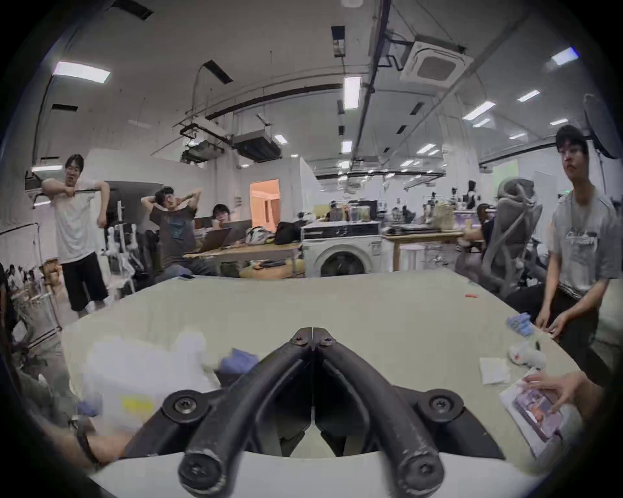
1. Estimate the real-world distance between point column 401, row 183 and point column 353, row 237.
7.91 m
2. How far away from the viewer does point column 426, row 138 sit?
5.61 m
3. Distance from point column 426, row 138 to point column 277, row 192?
6.39 m
4. Estimate the real-world distance between point column 400, row 141 and point column 284, row 190.
6.17 m
